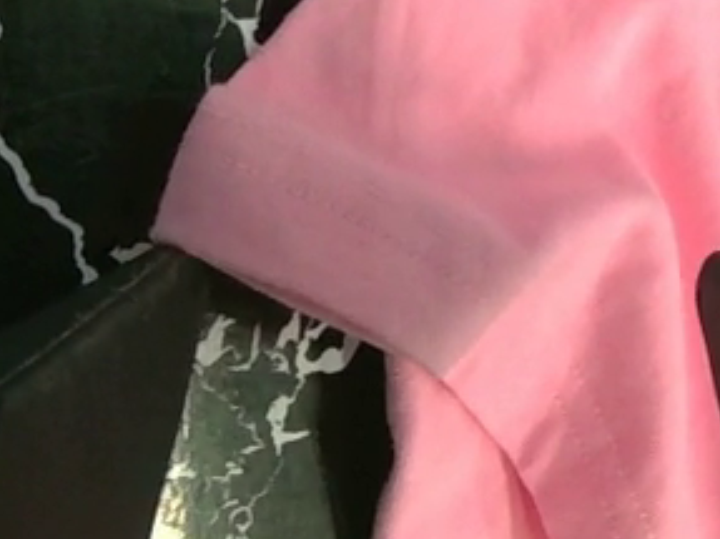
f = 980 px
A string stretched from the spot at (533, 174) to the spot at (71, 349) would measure 0.104 m.
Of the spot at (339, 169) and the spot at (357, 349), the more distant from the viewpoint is the spot at (357, 349).
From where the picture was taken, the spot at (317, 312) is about 0.160 m away.
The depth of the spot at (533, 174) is 0.188 m.
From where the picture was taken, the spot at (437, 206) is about 0.166 m away.
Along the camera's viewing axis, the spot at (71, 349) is 0.111 m out.
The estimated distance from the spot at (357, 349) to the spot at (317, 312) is 0.031 m.
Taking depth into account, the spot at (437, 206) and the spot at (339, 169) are 0.018 m apart.
